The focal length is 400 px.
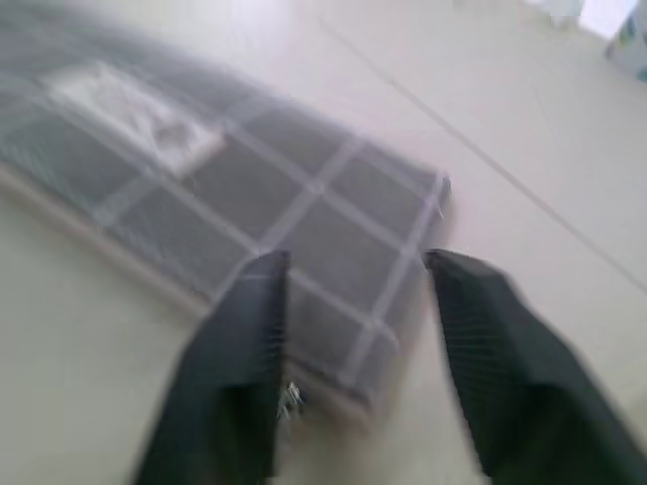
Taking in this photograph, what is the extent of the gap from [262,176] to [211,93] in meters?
0.058

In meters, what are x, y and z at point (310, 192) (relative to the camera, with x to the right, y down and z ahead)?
(-0.003, -0.019, 0.153)

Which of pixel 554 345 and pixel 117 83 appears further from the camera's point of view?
pixel 117 83

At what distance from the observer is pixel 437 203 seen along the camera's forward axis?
17.1 centimetres

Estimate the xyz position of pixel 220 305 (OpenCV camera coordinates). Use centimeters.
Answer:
(-1.8, 1.2, 7.2)

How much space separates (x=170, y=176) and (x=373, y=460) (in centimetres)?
10.8

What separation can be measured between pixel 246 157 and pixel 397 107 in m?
0.145

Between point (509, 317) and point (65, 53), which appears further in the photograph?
point (65, 53)

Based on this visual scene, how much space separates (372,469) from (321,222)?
79 millimetres

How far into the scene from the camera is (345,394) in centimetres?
10.1

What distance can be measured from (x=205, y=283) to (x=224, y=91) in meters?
0.109

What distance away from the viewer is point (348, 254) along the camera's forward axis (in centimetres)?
13.5

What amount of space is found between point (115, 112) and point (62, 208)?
0.055 m

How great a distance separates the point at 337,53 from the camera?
1.004ft

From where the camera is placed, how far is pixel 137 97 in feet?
0.542

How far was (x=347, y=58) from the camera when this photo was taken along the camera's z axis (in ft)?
0.992

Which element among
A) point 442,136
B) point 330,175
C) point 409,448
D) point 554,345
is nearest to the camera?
point 554,345

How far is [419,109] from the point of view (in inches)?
10.58

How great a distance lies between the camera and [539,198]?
21.9cm

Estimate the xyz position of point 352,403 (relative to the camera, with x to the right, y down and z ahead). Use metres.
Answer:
(0.009, 0.041, 0.101)

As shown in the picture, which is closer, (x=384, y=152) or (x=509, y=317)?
(x=509, y=317)

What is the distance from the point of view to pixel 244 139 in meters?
0.163

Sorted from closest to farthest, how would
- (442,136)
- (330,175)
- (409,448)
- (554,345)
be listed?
1. (554,345)
2. (409,448)
3. (330,175)
4. (442,136)
